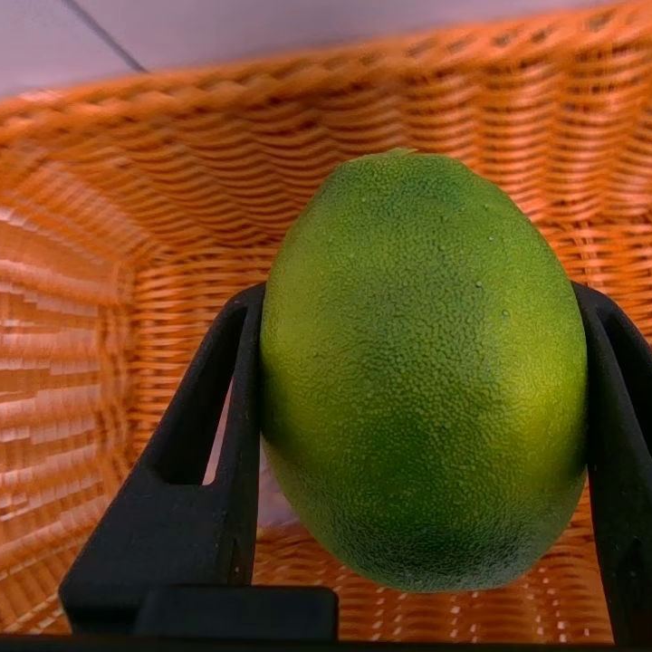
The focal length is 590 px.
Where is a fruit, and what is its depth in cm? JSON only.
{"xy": [424, 347], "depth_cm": 9.7}
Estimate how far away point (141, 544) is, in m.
0.079
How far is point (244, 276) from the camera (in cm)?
25.0
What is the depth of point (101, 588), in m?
0.073
